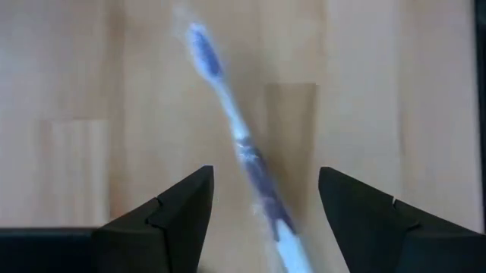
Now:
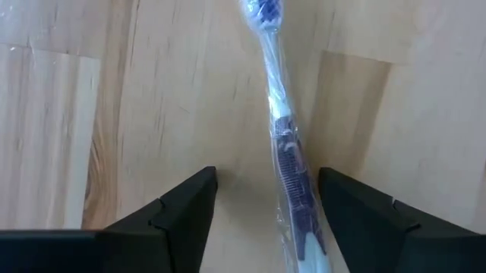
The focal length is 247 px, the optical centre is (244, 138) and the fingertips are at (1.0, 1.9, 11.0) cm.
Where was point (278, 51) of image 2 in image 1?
[230, 95]
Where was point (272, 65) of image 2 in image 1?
[228, 105]
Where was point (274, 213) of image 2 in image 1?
[249, 208]
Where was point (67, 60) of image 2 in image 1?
[80, 124]
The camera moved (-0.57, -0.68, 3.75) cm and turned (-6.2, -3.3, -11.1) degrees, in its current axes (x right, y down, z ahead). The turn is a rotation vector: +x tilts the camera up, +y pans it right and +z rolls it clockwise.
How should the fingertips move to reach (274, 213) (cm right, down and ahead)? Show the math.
In image 1: (249, 208)
Lens distortion: small
Corrected for the turn = (249, 208) rotated by (6.2, 3.3, 11.1) degrees = (252, 181)
Parallax in y = 181 − 213 = -32 px
Pixels from centre = 181 − 138 = 43 px
Depth = (focal length × move down − pixels from centre × move ahead) / parallax = (247 × (-0.68) − 43 × 3.75) / (-32) = (-167.96 − 161.25) / (-32) = -329.21 / (-32) = 10.3 cm
Right of the camera = (x − centre x) × depth / focal length = (274 − 244) × 10.3 / 247 = 1.3 cm
Down from the camera = (y − centre y) × depth / focal length = (213 − 138) × 10.3 / 247 = 3.1 cm
Offset = (right, down, depth) − fingertips = (1.3, 3.1, 10.3) − (1.0, 1.9, 11.0) = (0.3, 1.2, -0.7) cm
Is that point where the fingertips would close? yes
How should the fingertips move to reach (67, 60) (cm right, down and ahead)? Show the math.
In image 1: (80, 124)
Lens distortion: small
Corrected for the turn = (80, 124) rotated by (6.2, 3.3, 11.1) degrees = (105, 68)
Parallax in x = 105 − 67 = 38 px
Pixels from centre = 105 − 244 = -139 px
Depth = (focal length × move right − pixels from centre × move ahead) / parallax = (247 × (-0.57) − (-139) × 3.75) / 38 = (-140.79 − (-521.25)) / 38 = 380.46 / 38 = 10.0 cm
Right of the camera = (x − centre x) × depth / focal length = (67 − 244) × 10.0 / 247 = -7.2 cm
Down from the camera = (y − centre y) × depth / focal length = (60 − 138) × 10.0 / 247 = -3.2 cm
Offset = (right, down, depth) − fingertips = (-7.2, -3.2, 10.0) − (1.0, 1.9, 11.0) = (-8.2, -5.1, -1.0) cm
Is that point where the fingertips would close? no
